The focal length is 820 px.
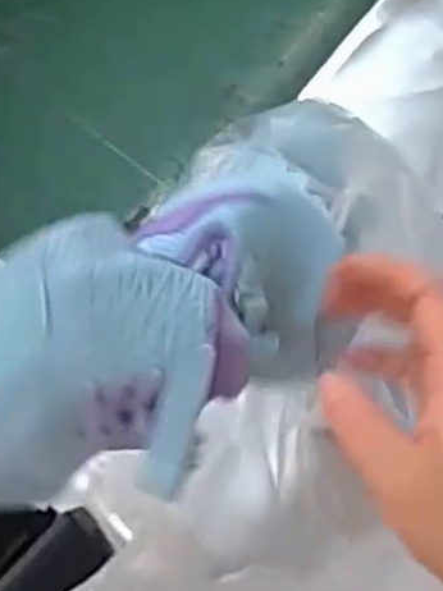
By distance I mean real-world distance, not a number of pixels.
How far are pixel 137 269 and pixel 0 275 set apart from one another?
0.049 m

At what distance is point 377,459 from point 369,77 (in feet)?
1.597

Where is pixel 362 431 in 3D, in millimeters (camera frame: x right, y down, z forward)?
(51, 48, 305)

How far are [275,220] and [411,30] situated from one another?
1.421 ft

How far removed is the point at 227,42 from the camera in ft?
2.501

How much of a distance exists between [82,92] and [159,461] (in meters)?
0.447

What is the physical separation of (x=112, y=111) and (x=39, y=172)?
84 millimetres

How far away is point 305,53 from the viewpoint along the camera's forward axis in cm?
75.8

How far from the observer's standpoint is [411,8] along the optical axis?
73.8cm

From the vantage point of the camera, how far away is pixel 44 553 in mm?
389

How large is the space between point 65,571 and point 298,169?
29.5 cm

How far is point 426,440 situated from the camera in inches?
11.98

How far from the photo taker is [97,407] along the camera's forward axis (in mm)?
304

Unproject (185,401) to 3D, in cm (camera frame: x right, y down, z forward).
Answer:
(-1.4, 3.8, 30.9)

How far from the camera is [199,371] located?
0.306 meters

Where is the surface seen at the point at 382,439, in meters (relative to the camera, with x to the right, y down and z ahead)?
(0.057, 0.051, 0.303)

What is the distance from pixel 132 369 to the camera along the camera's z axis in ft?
0.985

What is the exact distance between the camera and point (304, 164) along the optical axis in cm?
55.0
